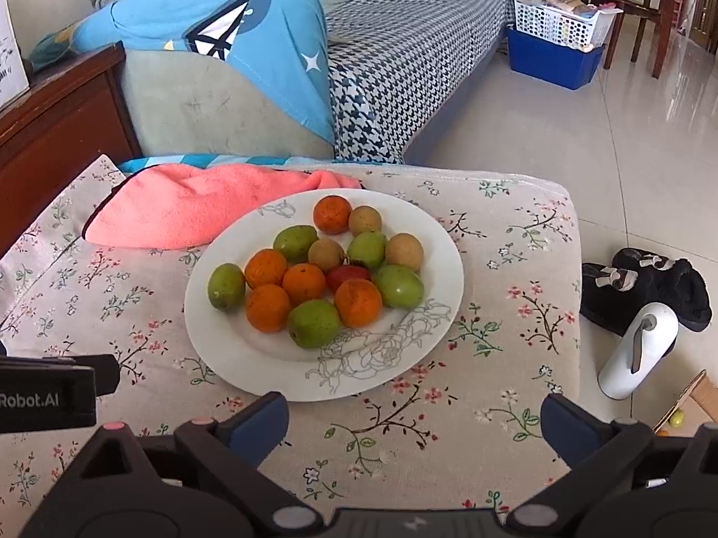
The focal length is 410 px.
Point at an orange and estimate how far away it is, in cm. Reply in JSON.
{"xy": [357, 299], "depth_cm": 25.6}
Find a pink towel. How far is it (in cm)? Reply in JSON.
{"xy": [167, 205], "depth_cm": 34.1}
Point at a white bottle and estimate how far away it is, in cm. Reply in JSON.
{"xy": [653, 329], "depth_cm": 47.1}
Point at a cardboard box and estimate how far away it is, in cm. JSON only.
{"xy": [702, 401], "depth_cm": 55.4}
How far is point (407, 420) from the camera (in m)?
0.24
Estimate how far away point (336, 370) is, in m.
0.24
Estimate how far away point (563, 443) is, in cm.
10.8
